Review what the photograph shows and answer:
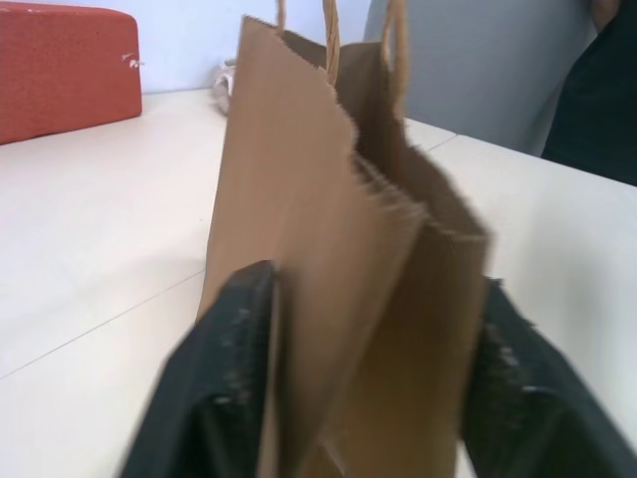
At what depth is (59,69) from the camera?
411 mm

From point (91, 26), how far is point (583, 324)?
55.0 centimetres

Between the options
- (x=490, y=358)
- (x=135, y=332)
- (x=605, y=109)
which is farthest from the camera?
(x=605, y=109)

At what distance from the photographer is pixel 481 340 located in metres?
0.066

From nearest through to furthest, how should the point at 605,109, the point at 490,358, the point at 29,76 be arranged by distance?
1. the point at 490,358
2. the point at 29,76
3. the point at 605,109

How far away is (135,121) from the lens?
50.5cm

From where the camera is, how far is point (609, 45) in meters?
0.815

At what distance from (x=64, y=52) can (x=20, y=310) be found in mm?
320

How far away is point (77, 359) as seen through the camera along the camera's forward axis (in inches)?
7.86

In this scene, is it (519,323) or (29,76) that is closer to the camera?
(519,323)

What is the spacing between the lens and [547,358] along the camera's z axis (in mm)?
65

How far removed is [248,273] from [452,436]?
0.166 ft

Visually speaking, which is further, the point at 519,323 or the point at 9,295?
the point at 9,295

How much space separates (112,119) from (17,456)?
42.9cm

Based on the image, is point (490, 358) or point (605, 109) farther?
point (605, 109)

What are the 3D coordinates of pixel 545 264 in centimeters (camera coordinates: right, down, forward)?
(20.2, 2.2, 35.0)

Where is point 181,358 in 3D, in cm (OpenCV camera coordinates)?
(-2.3, 2.0, 6.6)

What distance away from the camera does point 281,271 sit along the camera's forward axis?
95 mm

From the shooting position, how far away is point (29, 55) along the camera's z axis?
382 mm

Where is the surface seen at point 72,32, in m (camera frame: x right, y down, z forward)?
(-0.262, -0.219, 0.411)

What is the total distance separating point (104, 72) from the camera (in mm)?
457

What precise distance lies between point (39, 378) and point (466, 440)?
0.204m
